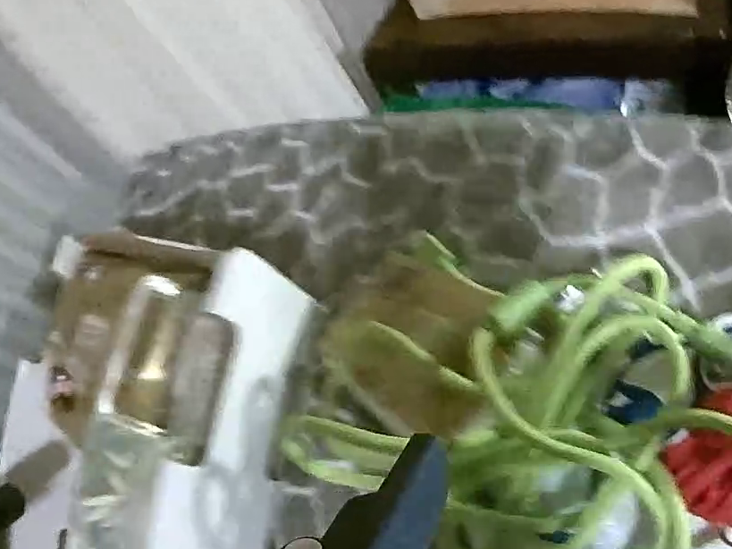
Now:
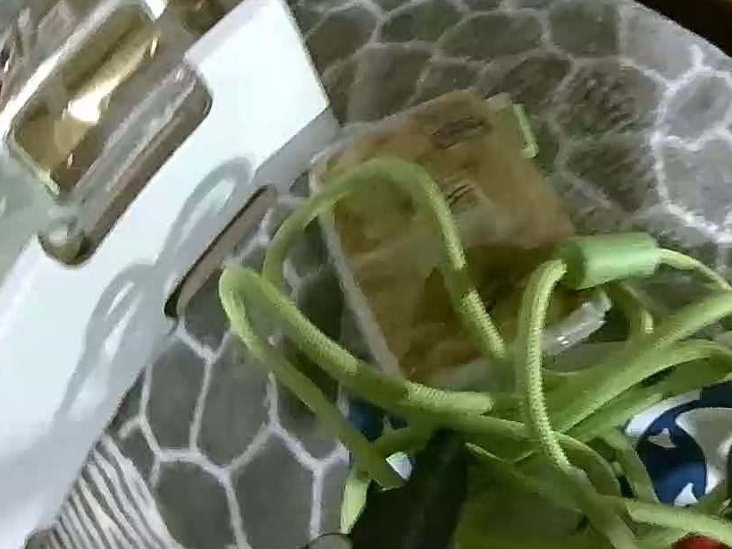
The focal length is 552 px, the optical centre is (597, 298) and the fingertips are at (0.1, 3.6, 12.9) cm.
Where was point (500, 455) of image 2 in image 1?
[518, 461]
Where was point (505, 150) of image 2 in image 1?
[431, 281]
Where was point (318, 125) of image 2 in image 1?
[309, 311]
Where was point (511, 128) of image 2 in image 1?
[430, 257]
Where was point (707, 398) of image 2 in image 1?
[634, 356]
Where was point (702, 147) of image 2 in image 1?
[557, 188]
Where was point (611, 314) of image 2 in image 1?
[543, 337]
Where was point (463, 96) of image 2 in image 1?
[391, 258]
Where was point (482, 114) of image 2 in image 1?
[407, 264]
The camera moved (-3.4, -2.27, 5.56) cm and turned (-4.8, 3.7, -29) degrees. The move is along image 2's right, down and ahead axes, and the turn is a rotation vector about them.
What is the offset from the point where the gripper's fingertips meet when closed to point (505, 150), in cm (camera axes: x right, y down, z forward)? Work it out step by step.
Same point in image 1: (431, 281)
Lens distortion: small
Without the rotation = (431, 281) rotated by (4.8, -3.7, 29) degrees = (432, 145)
Disparity in x = 432 - 505 = -73 px
Pixels from centre = 432 - 597 = -165 px
Depth = (focal length * move right - pixels from centre * move ahead) / disparity = (552 * (-3.4) - (-165) * 5.56) / (-73) = (-1876.8 - (-917.4)) / (-73) = -959.4 / (-73) = 13.1 cm
Right of the camera ≈ -2.3 cm
Down from the camera ≈ -3.7 cm
Offset = (right, down, depth) - fingertips = (-2.3, -3.7, 13.1) - (0.1, 3.6, 12.9) = (-2.4, -7.3, 0.2) cm
Between the fingers? no
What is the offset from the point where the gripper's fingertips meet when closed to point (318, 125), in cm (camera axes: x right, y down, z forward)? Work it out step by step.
Same point in image 1: (309, 311)
Lens distortion: too large to triangulate
Estimated depth ≈ 14.1 cm
Right of the camera ≈ -8.2 cm
Down from the camera ≈ -5.1 cm
Offset = (right, down, depth) - fingertips = (-8.2, -5.1, 14.1) - (0.1, 3.6, 12.9) = (-8.3, -8.7, 1.2) cm
Between the fingers? no
